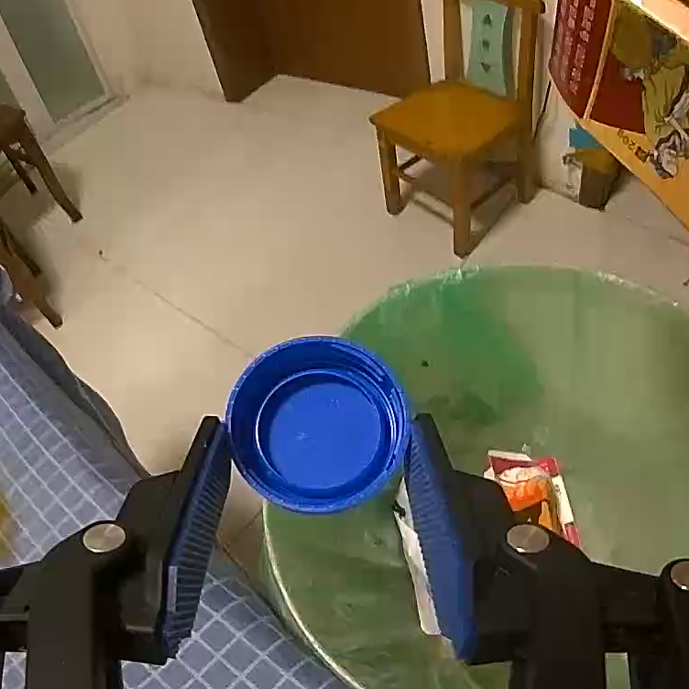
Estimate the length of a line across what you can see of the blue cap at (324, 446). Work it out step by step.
Physical size ~ 3.8 cm
Edges: (293, 339), (343, 510)
Size in pixels = sqrt((343 - 293)**2 + (510 - 339)**2) = 178 px
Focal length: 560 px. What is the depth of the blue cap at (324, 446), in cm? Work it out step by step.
Depth = focal length * physical size / size in pixels = 560 * 3.8 / 178 = 12.0 cm
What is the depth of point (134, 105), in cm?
210.3
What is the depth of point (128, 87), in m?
2.18
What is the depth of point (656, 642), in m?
0.06
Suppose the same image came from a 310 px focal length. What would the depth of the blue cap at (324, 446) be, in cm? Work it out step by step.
Depth = focal length * physical size / size in pixels = 310 * 3.8 / 178 = 6.6 cm
